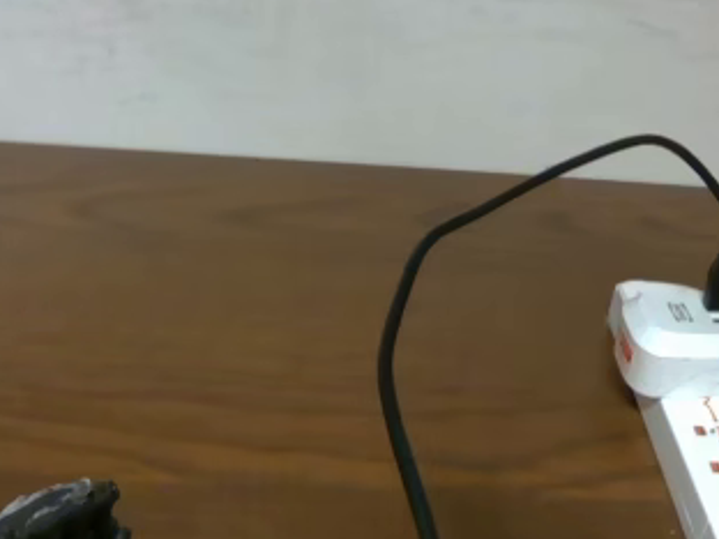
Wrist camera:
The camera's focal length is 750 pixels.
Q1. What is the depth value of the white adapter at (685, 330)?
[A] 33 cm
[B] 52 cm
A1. A

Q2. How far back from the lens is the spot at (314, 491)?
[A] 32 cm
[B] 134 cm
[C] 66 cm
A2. A

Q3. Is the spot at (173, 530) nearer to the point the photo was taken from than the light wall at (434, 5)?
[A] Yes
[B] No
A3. A

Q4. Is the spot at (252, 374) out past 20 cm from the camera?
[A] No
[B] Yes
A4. B

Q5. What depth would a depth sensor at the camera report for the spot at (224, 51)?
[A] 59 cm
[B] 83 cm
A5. A

